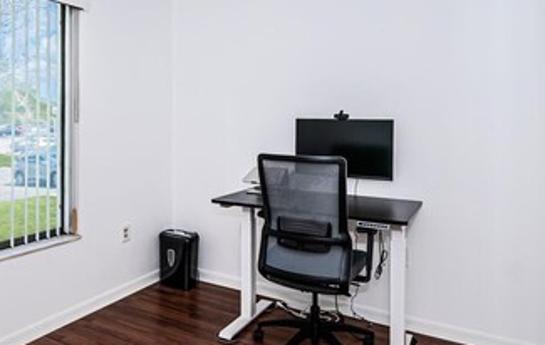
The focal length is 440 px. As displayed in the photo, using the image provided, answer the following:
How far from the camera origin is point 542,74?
266 centimetres

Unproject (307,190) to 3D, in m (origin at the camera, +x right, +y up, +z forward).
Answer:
(0.18, -0.09, 2.42)

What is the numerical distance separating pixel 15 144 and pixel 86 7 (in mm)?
1064

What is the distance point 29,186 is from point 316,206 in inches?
73.3

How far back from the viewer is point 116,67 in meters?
3.27

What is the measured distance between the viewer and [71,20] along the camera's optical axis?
9.71ft

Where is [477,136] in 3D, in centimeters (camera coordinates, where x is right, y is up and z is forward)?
(127, 23, 284)

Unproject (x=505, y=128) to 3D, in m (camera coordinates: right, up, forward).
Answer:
(1.40, 0.28, 2.76)

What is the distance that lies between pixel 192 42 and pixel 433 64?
78.2 inches

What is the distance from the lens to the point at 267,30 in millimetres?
3422

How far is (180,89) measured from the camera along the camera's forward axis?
3.85 meters

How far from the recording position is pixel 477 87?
282 cm

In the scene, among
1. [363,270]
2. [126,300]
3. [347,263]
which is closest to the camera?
[347,263]

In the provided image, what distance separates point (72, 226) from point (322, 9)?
2387mm

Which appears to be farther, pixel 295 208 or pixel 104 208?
pixel 104 208

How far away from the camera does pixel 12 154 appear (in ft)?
8.75

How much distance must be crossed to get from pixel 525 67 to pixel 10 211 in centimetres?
326

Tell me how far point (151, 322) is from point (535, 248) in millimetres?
2480

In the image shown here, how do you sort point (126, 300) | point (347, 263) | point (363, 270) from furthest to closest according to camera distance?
point (126, 300) > point (363, 270) > point (347, 263)

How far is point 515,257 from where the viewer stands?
2794 millimetres

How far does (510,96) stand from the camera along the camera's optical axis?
274 cm

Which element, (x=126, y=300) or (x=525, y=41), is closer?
(x=525, y=41)
